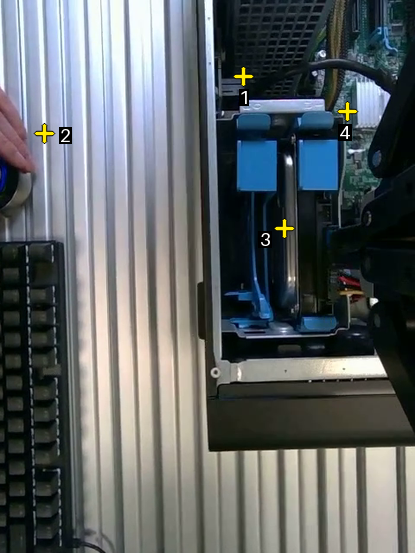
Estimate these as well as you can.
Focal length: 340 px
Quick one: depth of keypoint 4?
I'd estimate 31.2cm.
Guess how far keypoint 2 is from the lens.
Somewhere near 33.9cm.
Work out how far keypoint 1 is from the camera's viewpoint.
Approximately 24.0cm.
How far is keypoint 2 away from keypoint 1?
Around 21.5cm.
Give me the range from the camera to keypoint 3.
Looks like 18.8cm.
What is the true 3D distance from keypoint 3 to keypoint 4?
It's about 19.7cm.
